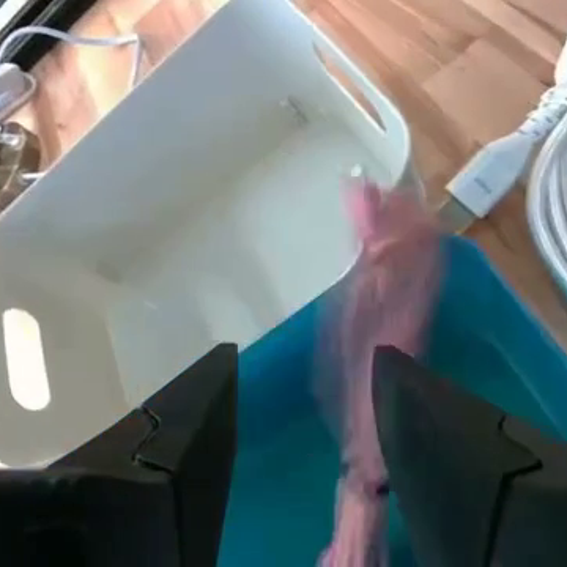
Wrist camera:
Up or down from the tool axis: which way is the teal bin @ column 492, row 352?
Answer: down
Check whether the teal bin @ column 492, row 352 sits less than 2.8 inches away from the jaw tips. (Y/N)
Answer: N
